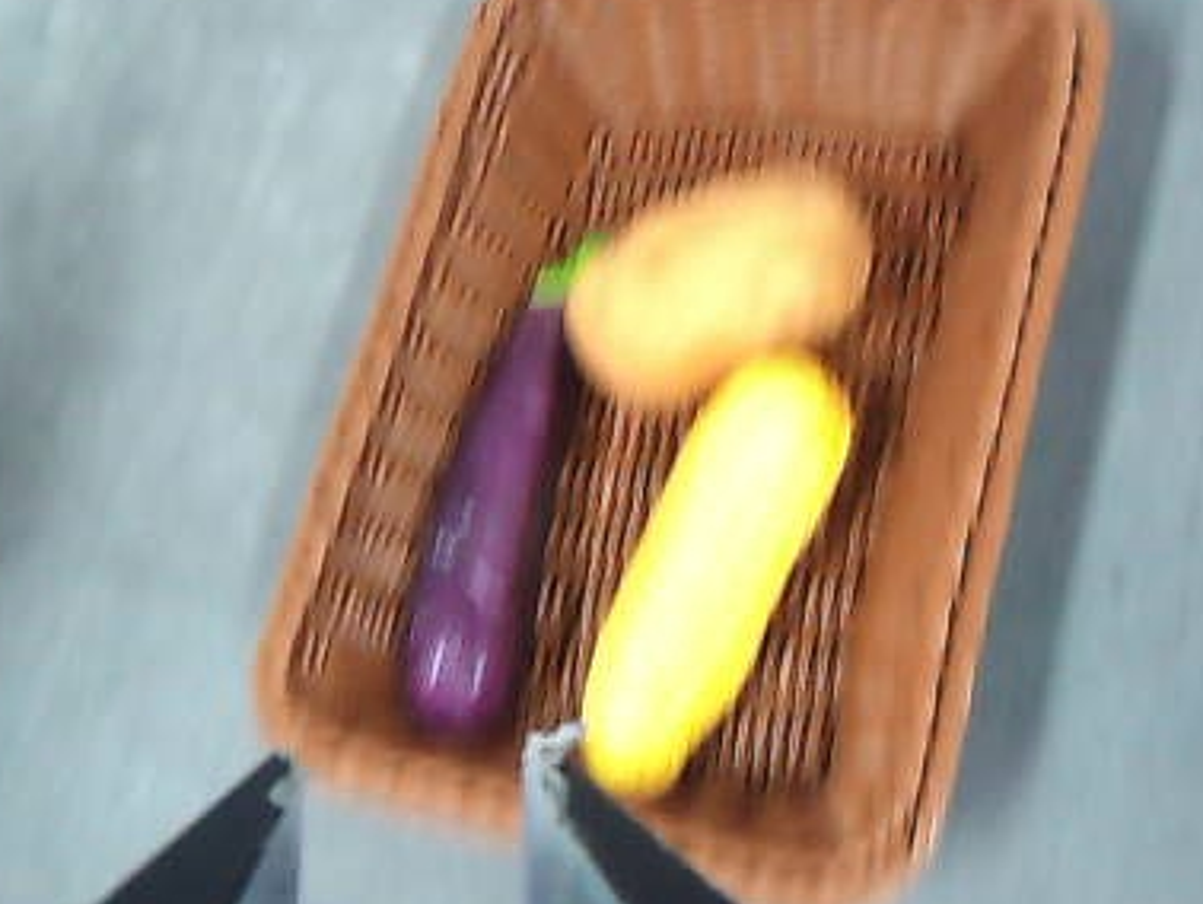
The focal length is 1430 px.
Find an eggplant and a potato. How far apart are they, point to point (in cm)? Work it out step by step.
Eggplant: at (482, 529), depth ≈ 42.5 cm
Potato: at (720, 284), depth ≈ 41.4 cm
Offset across the image ≈ 9.9 cm
Depth offset = 42.5 - 41.4 = 1.1 cm
Total distance = sqrt(offset across the image^2 + depth offset^2) = sqrt(9.9^2 + 1.1^2) = 10.0 cm
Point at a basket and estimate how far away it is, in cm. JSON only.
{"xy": [1000, 418], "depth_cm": 38.7}
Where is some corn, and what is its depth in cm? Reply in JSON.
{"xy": [714, 571], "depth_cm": 40.4}
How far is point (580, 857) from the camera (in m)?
0.106
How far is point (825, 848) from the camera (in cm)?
37.0
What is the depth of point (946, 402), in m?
0.416
